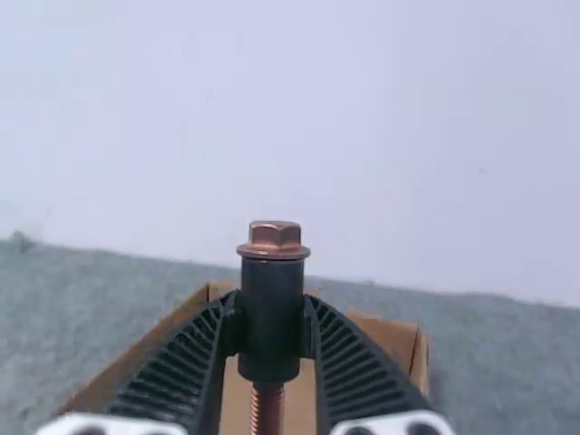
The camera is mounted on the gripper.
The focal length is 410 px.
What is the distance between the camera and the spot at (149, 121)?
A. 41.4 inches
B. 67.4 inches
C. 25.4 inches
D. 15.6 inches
D
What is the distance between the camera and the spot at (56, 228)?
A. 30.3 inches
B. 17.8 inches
B
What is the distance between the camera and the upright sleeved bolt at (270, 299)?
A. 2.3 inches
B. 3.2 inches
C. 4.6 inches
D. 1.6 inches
C
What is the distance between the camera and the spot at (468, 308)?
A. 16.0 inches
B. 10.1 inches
A
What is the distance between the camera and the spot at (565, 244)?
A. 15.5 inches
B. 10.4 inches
A
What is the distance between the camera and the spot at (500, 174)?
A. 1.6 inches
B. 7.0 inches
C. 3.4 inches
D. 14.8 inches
D
